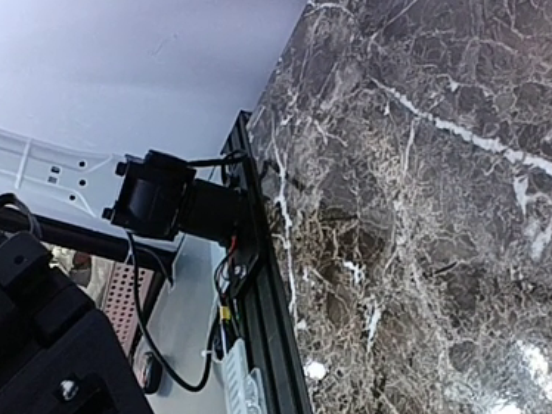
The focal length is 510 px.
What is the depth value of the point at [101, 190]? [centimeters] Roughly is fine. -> 47 centimeters
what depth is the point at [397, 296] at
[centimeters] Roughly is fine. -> 28 centimeters
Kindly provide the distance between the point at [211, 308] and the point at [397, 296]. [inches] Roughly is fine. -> 13 inches
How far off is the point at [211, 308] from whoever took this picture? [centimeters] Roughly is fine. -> 58 centimeters
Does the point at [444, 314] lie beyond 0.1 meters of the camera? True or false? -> true
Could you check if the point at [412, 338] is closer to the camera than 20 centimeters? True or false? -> false
